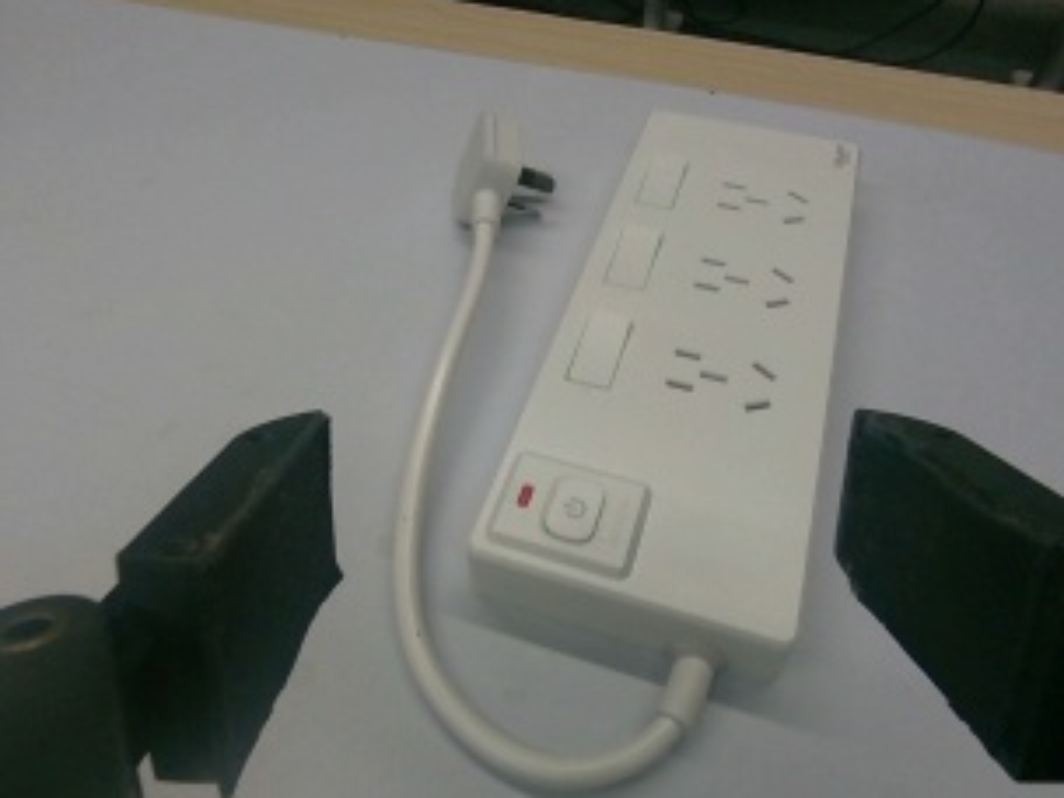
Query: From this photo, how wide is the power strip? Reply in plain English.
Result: Edge to edge, the power strip spans 0.084 meters.
